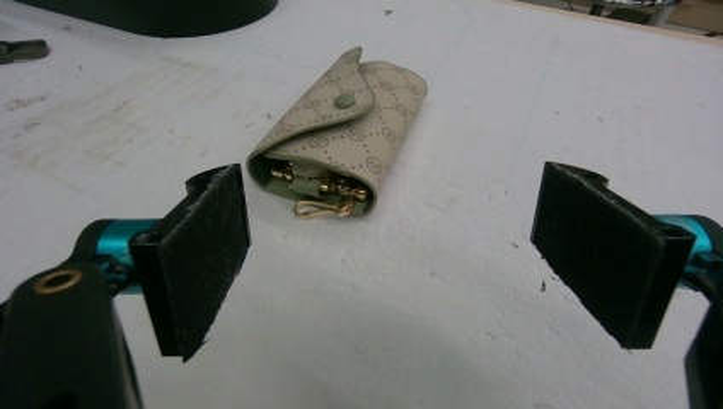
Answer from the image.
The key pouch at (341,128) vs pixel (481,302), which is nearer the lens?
pixel (481,302)
